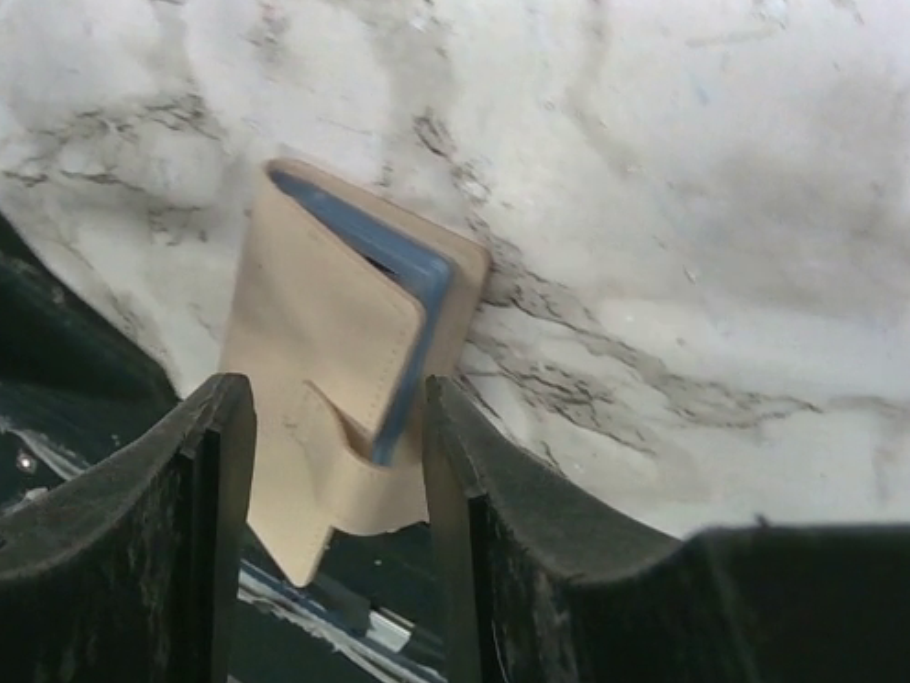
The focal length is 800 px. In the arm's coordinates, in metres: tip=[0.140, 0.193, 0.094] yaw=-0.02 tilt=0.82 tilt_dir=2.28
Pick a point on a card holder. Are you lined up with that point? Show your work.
Card holder: pixel (327, 324)
Where the gripper would land if lowered vertically: (522, 286)
Gap right in the picture ≈ -0.043 m
Gap up in the picture ≈ -0.010 m
Picture right, in the arm's axes = (cos(yaw), sin(yaw)) = (cos(-0.02), sin(-0.02)) = (1.000, -0.020)
Picture up, in the arm's axes = (-sin(yaw), cos(yaw)) = (0.020, 1.000)
Move = gap right · picture right + gap up · picture up = -0.043 · (1.000, -0.020) + (-0.010) · (0.020, 1.000) = (-0.043, -0.009) m
Goal = tip + move = (0.140, 0.193) + (-0.043, -0.009) = (0.097, 0.184) m
Distance to move = √((-0.043)² + (-0.009)²) = 0.044 m
Lined up (within 0.02 m)? 0.044 ≥ 0.02, so no
